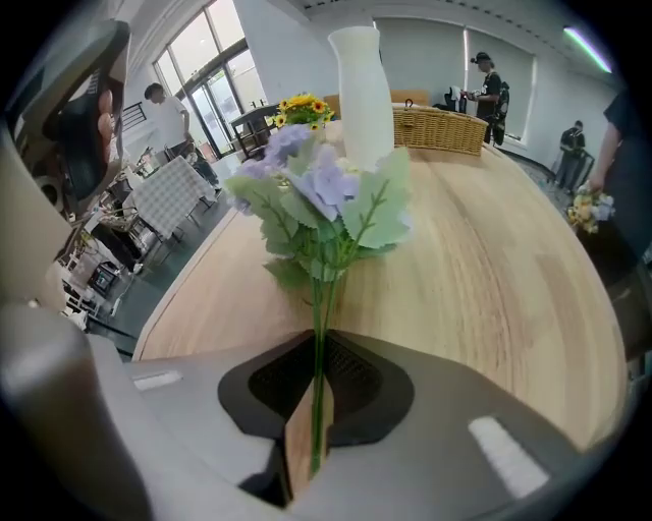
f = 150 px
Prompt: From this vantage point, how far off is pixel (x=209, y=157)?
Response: 393.2 cm.

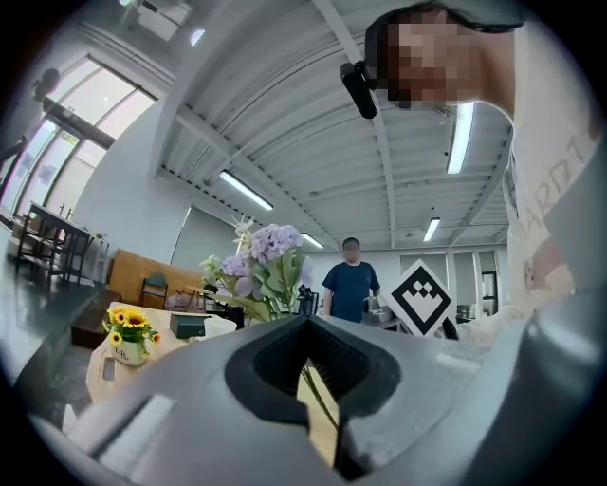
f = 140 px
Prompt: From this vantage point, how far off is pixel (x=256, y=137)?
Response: 148.3 cm.

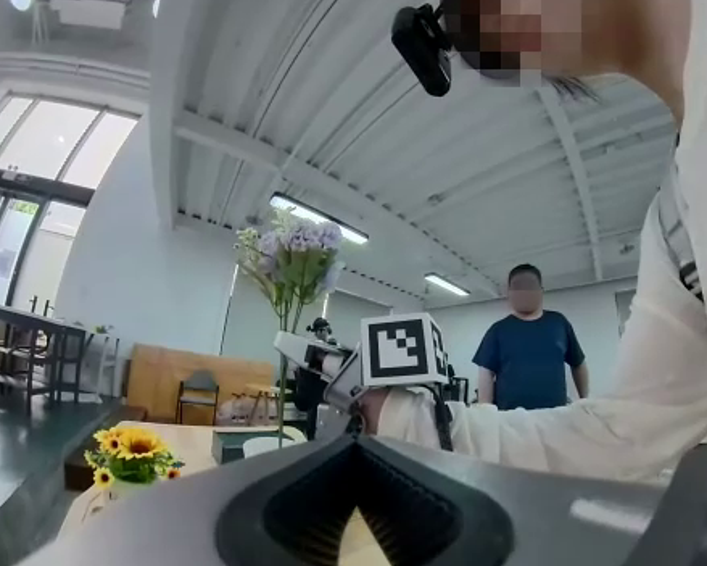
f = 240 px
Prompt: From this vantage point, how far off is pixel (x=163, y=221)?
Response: 285.3 cm.

